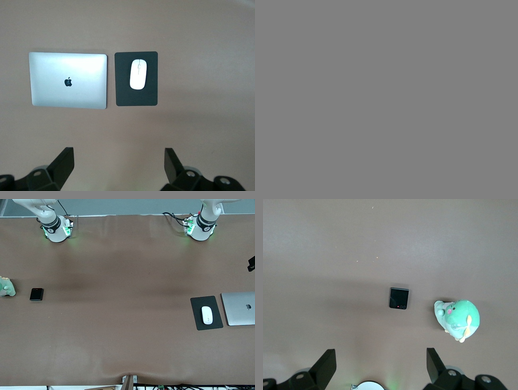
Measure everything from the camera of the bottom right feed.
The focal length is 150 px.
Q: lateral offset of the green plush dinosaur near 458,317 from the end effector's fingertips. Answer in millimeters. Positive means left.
-213
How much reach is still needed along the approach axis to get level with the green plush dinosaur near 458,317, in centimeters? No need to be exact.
29
